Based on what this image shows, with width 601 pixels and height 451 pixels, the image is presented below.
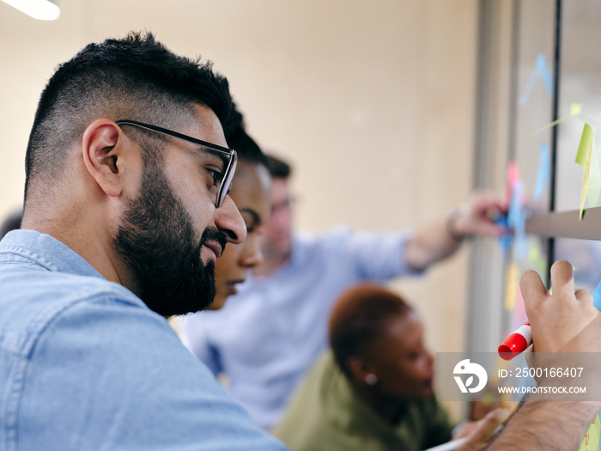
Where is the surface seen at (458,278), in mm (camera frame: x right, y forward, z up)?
(659, 2125, -223)

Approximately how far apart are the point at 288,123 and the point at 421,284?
926 mm

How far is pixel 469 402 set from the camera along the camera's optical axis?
1.27 meters

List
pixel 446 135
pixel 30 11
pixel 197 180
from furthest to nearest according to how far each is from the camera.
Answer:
1. pixel 446 135
2. pixel 30 11
3. pixel 197 180

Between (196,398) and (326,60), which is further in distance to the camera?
(326,60)

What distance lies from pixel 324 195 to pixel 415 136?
47 cm

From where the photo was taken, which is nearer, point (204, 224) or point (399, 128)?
point (204, 224)

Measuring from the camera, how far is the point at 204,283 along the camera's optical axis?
0.68 m

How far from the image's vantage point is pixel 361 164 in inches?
88.4

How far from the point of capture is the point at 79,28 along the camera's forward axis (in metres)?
2.06

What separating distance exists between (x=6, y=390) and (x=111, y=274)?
214 millimetres

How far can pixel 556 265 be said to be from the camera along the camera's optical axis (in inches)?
22.4

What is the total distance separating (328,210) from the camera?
2.30m

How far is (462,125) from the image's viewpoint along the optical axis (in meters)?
2.12

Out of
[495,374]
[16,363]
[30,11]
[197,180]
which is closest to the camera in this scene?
[16,363]

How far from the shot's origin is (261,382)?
1.70 m

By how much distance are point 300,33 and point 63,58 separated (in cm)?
163

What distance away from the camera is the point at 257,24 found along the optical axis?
7.42 feet

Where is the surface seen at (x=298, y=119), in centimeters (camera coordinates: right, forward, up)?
(-1, 228, 47)

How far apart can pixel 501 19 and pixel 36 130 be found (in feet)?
5.00

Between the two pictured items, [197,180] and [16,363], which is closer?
[16,363]

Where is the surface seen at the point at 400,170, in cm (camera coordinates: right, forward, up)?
(44, 223, 24)

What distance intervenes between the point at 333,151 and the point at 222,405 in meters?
1.89
